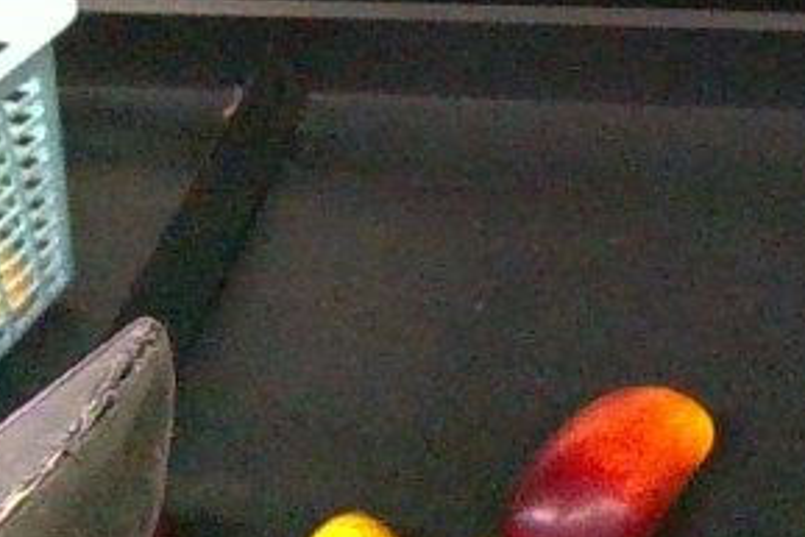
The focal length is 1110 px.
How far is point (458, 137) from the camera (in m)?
0.84
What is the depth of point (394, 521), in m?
0.55
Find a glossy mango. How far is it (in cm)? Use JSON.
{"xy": [594, 496], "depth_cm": 51.3}
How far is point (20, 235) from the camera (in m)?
0.63
